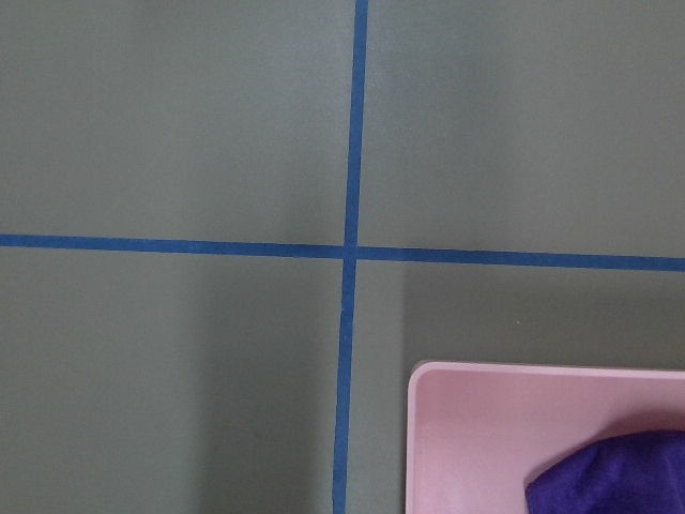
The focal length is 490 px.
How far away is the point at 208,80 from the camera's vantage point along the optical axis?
1.318ft

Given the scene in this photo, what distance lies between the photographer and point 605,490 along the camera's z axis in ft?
1.08

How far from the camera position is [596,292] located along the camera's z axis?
14.43 inches

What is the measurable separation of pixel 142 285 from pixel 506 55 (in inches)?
13.30

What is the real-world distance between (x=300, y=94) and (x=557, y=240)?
0.751 feet

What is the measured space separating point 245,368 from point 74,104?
10.19 inches

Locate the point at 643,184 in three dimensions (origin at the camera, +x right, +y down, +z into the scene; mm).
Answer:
(226, -53, 372)

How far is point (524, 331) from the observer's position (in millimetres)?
367

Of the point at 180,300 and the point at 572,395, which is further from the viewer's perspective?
the point at 180,300

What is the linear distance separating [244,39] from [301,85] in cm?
6.2

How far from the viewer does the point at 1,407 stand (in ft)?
1.26

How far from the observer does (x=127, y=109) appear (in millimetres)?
403

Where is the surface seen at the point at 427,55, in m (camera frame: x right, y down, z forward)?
(0.066, -0.159, 0.393)

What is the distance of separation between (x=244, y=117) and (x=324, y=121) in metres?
0.07

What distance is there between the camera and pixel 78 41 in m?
0.41

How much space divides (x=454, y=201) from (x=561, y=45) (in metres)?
0.15

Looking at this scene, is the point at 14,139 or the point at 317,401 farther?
the point at 14,139

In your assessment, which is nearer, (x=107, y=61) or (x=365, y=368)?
(x=365, y=368)

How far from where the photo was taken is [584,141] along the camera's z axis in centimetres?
37.8

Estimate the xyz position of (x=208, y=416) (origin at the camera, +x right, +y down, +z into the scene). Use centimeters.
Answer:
(-10.3, 12.1, 37.4)

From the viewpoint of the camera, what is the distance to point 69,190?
1.311 ft
